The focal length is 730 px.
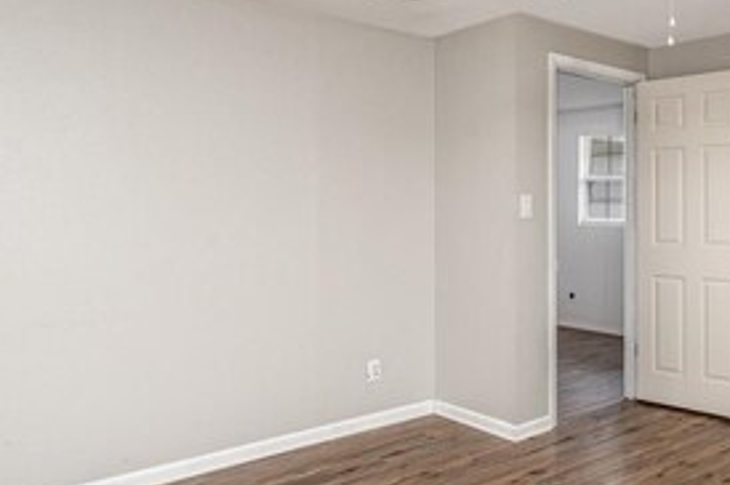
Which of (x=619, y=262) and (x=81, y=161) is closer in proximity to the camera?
(x=81, y=161)

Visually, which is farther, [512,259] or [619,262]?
[619,262]

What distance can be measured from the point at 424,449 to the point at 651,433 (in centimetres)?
133

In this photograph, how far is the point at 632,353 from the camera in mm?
4759

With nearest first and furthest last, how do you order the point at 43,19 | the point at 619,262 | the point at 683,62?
the point at 43,19
the point at 683,62
the point at 619,262

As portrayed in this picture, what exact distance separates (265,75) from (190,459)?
6.51ft

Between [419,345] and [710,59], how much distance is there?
2.59m

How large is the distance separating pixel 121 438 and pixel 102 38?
1.85 m

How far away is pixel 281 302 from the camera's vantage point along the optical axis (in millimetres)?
4190

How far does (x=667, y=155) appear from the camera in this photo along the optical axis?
14.6 ft

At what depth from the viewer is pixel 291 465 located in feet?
13.1

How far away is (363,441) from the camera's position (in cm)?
429

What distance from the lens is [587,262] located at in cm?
728

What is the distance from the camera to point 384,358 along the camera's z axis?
4.54 m

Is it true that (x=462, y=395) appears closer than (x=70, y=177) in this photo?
No

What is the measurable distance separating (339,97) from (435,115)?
2.22 ft

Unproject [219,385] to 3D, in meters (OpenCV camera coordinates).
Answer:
(-0.68, 0.72, 4.03)

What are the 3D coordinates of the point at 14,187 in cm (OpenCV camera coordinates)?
(-141, -24, 352)

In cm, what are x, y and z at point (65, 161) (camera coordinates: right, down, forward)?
(-126, -37, 362)

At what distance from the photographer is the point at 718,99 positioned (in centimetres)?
412

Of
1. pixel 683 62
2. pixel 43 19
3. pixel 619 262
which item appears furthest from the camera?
pixel 619 262

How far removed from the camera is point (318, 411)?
4331 mm

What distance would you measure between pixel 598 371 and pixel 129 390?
341 cm
